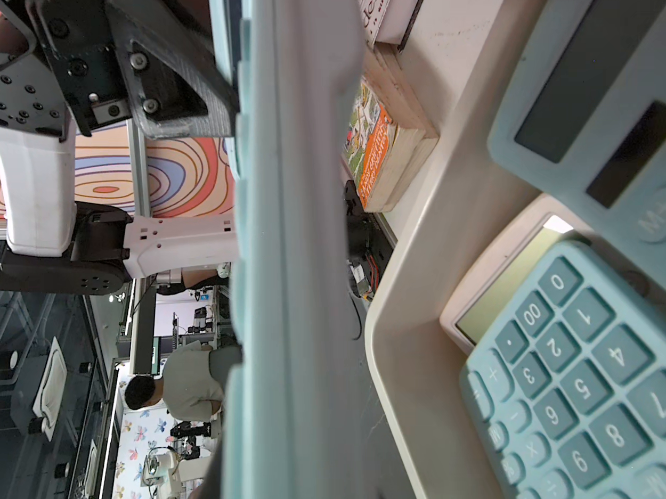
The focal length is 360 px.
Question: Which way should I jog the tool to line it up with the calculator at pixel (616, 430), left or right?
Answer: right

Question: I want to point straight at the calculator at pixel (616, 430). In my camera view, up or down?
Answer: down

